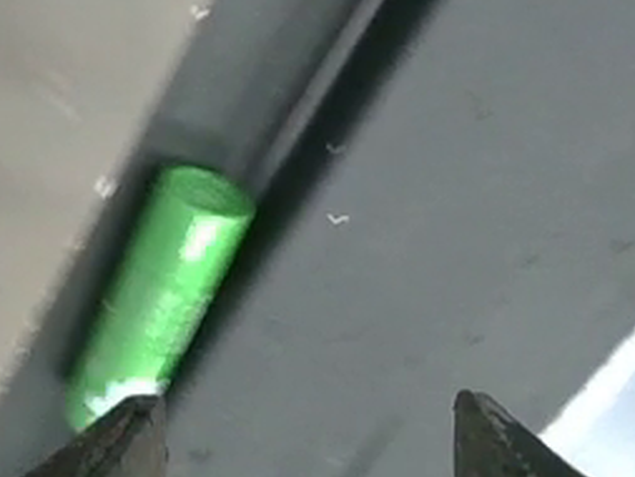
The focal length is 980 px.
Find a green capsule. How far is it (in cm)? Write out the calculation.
Pixel: (156, 294)
Opposite edges: (111, 283), (197, 326)
Size in the image = sqrt((197 - 111)^2 + (326 - 283)^2) = 96 px
True size: about 2.1 cm
Distance = focal length * true size / size in the image = 980 * 2.1 / 96 = 21.4 cm
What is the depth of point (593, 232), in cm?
23.8
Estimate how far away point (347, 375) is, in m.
0.241
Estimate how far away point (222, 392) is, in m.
0.232
